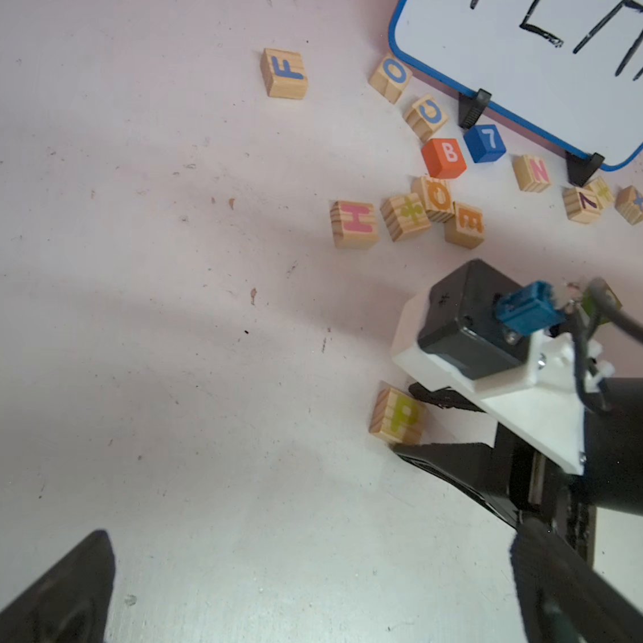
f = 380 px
Query: What's the straight-line gap from fingertip to the block near 282,65? A rough figure will do.
Result: Looks like 12 inches.
Query: How far in front of the end effector tip, along its axis, is the blue cube near 484,136? A rough figure will do.
Result: About 13 inches along the axis.
Query: How far left or right of the fingertips is the blue cube near 484,136? A rough figure will do.
Result: Maybe 7 inches right.
